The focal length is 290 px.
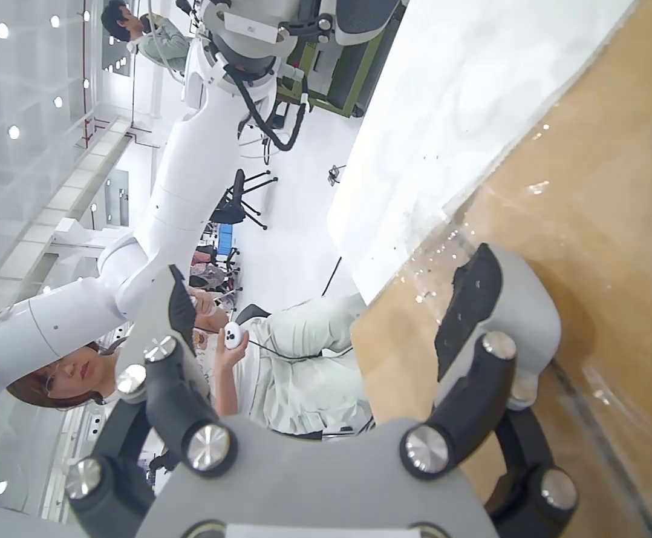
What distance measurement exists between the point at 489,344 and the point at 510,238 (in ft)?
0.175

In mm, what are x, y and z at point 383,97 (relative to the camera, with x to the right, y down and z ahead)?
(91, -280, 446)

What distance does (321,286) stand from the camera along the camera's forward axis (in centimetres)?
195.6

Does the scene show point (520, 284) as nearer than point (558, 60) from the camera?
Yes

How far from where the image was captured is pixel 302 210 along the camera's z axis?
2.379 m

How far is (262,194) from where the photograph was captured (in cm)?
346.9

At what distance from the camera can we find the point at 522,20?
9.32 inches

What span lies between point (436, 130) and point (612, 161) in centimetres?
30.5

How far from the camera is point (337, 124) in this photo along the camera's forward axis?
192.8 cm

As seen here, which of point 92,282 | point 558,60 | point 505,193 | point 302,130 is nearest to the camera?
point 505,193

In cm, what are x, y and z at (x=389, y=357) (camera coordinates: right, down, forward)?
(3.6, 5.3, 17.3)

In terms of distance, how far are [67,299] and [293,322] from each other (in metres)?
0.612

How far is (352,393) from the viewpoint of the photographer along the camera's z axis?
2.628ft

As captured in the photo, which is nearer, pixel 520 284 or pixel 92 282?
pixel 520 284

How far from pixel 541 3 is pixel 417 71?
6.87 inches

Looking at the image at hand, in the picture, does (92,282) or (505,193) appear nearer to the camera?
(505,193)

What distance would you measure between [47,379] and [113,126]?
6379mm

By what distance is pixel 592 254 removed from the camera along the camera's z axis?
0.081 meters

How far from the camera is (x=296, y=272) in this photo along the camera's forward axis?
2.380 m

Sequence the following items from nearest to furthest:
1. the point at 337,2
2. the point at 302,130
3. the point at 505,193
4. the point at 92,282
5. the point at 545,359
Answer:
the point at 545,359 → the point at 505,193 → the point at 337,2 → the point at 92,282 → the point at 302,130

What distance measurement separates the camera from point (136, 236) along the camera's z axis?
0.379m

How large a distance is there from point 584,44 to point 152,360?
0.342 meters

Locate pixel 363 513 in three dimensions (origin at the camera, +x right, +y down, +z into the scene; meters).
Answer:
(0.007, 0.044, 0.052)
